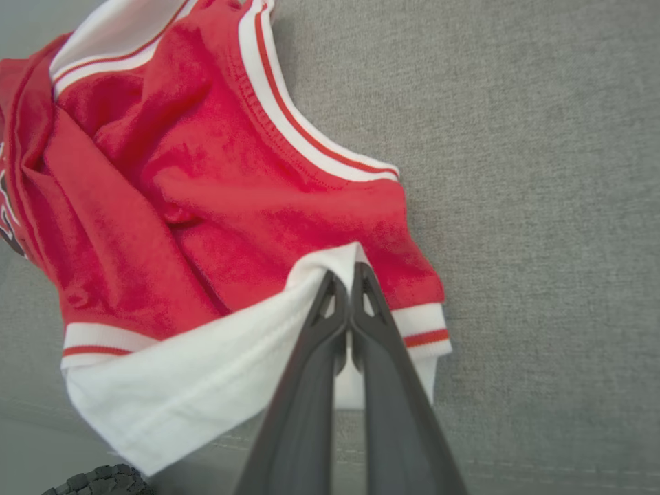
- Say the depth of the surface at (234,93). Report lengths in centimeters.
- 16.8 cm
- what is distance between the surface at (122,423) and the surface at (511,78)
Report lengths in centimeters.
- 19.1 cm
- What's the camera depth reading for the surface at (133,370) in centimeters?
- 10.9 cm
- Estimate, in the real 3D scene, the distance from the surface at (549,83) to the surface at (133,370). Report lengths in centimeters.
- 18.1 cm
